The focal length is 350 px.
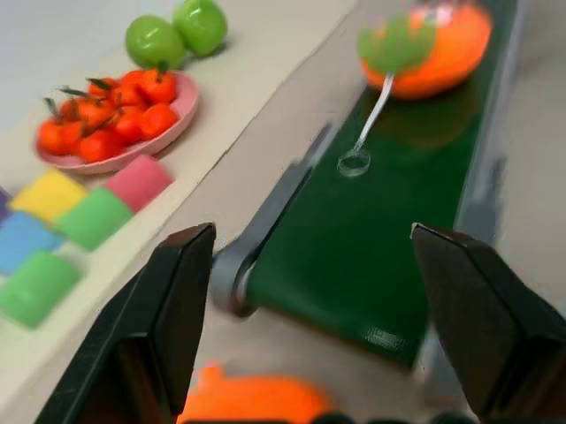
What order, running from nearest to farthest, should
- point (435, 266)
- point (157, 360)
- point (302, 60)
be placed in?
point (157, 360), point (435, 266), point (302, 60)

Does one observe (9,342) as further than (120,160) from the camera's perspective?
No

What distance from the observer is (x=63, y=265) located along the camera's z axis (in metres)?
0.266

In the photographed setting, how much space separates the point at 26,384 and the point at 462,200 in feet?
0.936

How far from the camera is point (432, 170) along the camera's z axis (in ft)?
0.639

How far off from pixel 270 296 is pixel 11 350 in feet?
0.677

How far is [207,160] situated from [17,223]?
0.167 m

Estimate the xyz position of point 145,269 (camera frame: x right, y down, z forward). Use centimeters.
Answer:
(-2.8, 1.2, 7.1)

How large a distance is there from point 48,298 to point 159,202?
0.114 meters

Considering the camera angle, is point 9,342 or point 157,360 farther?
point 9,342

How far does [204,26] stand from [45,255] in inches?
13.60

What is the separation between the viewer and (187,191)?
1.057 feet

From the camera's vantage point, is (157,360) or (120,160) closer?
(157,360)

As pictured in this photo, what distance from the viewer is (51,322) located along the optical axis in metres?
0.249

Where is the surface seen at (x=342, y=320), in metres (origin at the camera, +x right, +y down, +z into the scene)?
(0.025, 0.045, 0.147)

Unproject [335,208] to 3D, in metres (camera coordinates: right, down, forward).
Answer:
(0.028, -0.002, 0.190)

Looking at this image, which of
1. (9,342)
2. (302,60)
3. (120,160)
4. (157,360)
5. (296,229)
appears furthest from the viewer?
(302,60)

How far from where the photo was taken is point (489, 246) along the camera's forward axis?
78 mm

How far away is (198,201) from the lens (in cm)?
31.0

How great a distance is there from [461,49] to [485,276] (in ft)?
0.696

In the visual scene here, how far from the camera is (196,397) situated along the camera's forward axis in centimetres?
16.4

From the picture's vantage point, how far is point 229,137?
1.196 ft

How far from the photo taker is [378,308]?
0.146 meters
